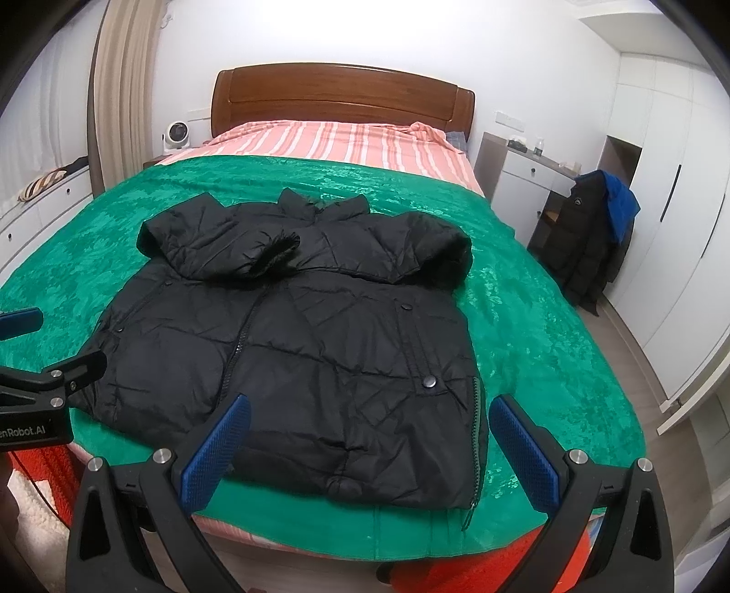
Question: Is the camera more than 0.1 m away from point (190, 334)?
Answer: Yes

